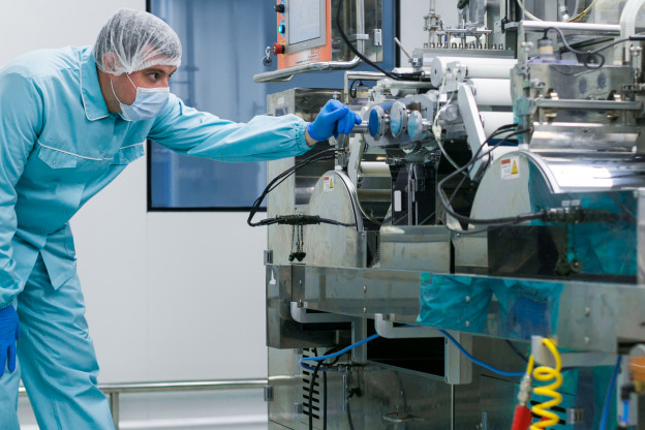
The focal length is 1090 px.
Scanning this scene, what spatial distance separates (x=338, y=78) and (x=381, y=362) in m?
2.25

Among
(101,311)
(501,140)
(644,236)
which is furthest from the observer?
(101,311)

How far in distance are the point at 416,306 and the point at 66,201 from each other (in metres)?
1.03

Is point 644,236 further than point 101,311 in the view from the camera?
No

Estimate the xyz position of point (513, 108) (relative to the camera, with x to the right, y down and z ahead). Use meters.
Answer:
(0.35, -0.19, 1.99)

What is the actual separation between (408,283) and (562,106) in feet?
1.61

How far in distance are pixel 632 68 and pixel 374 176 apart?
788mm

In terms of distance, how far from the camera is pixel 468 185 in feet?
7.43

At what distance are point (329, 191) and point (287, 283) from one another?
34 centimetres

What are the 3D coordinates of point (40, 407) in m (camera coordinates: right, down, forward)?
(-0.71, 0.49, 2.76)

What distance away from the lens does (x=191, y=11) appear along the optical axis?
4.97 m

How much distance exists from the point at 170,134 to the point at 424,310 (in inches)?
47.0

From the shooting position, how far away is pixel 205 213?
488 cm

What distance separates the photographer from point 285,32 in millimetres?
3355

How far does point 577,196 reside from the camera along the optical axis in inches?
65.1

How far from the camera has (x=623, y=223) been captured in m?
1.55

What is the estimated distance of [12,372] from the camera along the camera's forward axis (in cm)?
273

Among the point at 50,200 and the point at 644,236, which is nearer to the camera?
the point at 644,236

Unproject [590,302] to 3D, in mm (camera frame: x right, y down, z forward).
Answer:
(383, 125, 1542)

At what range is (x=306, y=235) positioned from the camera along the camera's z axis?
294 cm

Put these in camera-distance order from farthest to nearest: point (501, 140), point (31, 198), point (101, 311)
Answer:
point (101, 311)
point (31, 198)
point (501, 140)

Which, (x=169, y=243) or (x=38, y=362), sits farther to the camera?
(x=169, y=243)

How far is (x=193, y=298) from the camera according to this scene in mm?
4836
